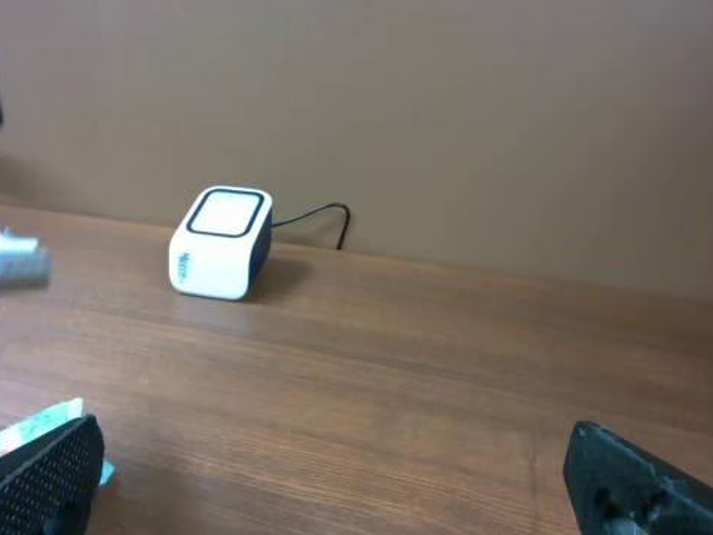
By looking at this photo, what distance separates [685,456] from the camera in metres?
0.355

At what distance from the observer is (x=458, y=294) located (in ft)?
1.813

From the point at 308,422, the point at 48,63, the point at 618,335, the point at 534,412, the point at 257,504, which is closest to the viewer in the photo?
the point at 257,504

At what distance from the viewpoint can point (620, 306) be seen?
554 mm

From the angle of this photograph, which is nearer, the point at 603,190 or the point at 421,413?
the point at 421,413

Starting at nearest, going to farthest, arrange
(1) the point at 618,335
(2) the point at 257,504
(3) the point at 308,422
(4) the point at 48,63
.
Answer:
(2) the point at 257,504, (3) the point at 308,422, (1) the point at 618,335, (4) the point at 48,63

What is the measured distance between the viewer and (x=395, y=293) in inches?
21.49

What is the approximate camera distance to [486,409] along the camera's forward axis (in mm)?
383

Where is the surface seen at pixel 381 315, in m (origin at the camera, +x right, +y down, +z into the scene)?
(0.025, 0.050, 0.500)

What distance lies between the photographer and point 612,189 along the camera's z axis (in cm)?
55.3

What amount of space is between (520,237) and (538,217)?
0.102 feet

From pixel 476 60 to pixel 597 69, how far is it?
123 millimetres

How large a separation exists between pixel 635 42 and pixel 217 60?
451mm

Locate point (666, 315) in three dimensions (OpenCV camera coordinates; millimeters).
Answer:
(339, 53, 541)

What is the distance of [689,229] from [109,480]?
619 mm

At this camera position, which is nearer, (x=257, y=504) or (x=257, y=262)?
(x=257, y=504)

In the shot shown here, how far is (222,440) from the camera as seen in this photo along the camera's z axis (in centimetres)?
33.2

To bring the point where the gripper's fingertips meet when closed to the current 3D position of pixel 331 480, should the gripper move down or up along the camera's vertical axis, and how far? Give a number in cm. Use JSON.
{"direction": "down", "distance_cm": 10.3}

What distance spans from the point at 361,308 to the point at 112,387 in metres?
0.247

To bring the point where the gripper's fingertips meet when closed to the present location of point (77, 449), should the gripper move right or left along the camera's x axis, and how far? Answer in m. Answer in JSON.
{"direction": "left", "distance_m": 0.045}

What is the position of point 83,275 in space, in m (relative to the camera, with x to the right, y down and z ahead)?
(-0.310, 0.009, 0.531)

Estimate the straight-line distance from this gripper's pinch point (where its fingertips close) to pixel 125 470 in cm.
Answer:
27.1

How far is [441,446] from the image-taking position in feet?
1.133

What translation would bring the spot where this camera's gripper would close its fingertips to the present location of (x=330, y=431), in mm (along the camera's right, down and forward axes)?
(-14, 84, 253)

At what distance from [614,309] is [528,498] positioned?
0.311 metres

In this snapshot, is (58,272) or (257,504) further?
(58,272)

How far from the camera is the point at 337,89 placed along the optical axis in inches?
21.96
